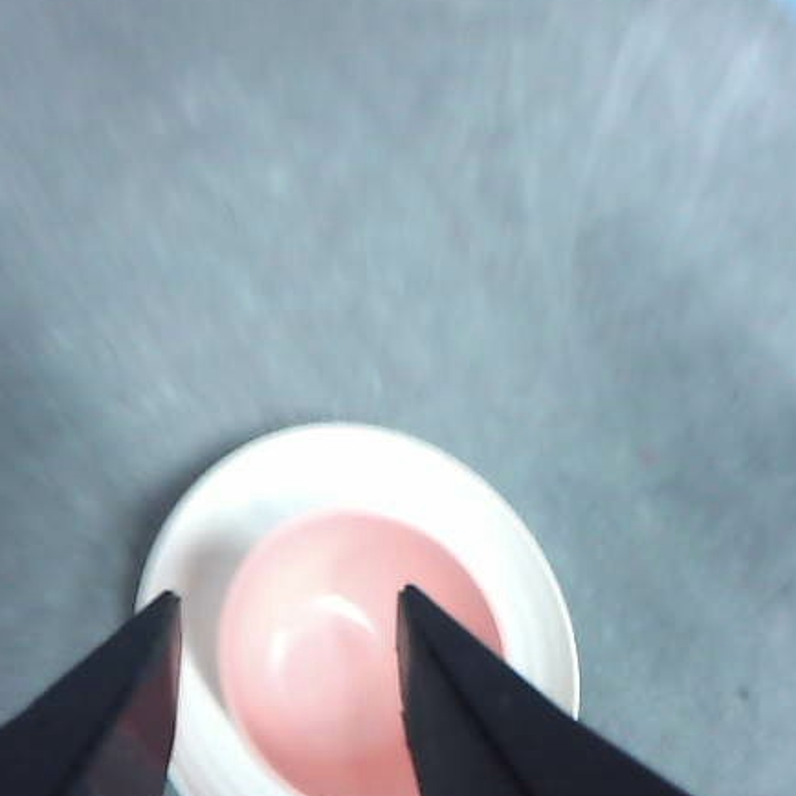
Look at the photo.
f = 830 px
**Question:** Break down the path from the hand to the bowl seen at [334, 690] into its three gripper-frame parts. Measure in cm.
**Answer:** 1.8 right; 17.7 down; 20.2 forward

